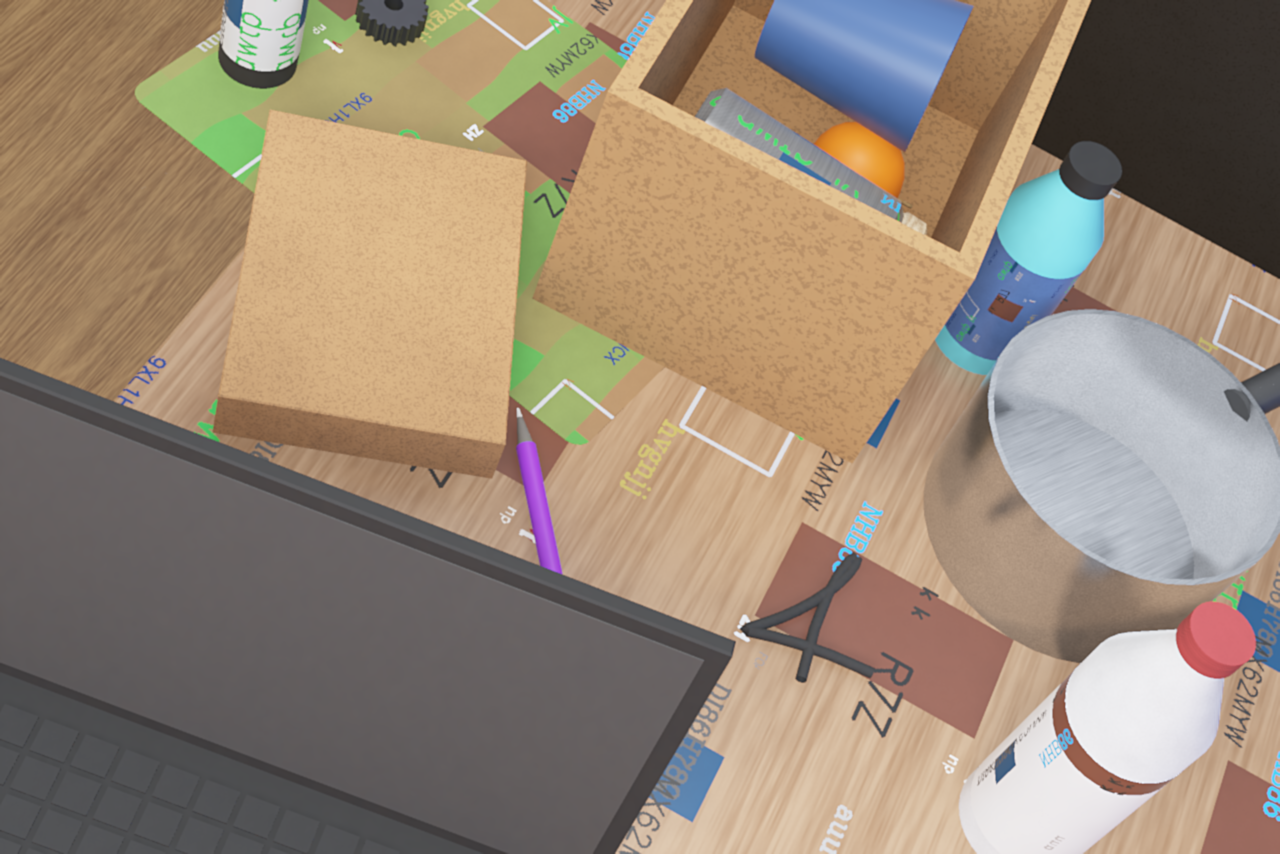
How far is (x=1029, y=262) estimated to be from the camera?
3.479ft

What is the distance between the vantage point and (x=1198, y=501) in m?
1.103

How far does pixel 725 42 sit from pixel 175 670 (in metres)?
0.584

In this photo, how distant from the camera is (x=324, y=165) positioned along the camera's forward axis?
105.1cm

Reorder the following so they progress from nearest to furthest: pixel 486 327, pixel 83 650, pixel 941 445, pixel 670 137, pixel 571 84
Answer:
1. pixel 83 650
2. pixel 670 137
3. pixel 486 327
4. pixel 941 445
5. pixel 571 84

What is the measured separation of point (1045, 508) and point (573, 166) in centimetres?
33.7

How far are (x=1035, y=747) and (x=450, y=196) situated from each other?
42.8 cm

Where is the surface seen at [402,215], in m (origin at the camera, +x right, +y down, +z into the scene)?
(-0.128, -0.114, 1.046)

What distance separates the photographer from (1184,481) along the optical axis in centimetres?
111.1

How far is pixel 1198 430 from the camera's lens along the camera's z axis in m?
1.091

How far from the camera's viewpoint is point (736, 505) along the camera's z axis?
41.08 inches

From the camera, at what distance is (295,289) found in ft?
3.285

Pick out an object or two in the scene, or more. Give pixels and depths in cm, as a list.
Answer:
- bottle (1032, 256): 105.7 cm

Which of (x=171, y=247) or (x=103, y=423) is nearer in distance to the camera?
(x=103, y=423)

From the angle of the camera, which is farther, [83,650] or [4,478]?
[83,650]

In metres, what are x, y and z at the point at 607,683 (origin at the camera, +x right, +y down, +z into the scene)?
(-0.013, 0.102, 0.775)

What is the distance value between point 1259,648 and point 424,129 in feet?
1.829

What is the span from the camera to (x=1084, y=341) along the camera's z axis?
1079 mm
